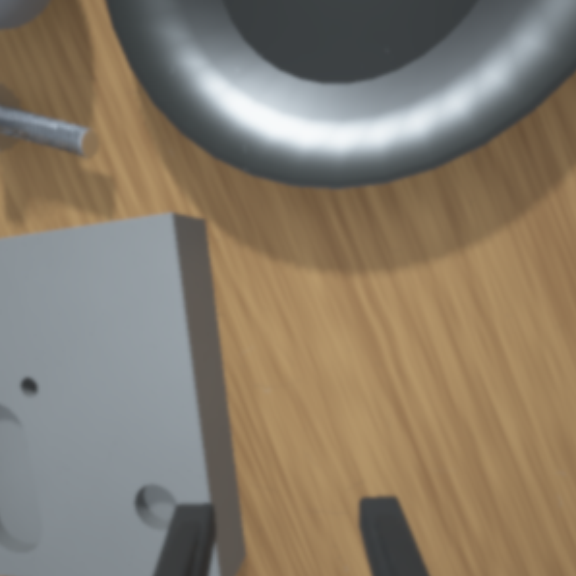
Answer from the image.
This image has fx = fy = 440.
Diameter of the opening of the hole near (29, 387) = 0.4 inches
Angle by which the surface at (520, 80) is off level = 25°
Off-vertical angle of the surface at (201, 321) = 0°
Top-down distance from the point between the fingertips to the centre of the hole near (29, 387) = 5.2 inches
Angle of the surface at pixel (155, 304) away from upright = 90°
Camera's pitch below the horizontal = 76°
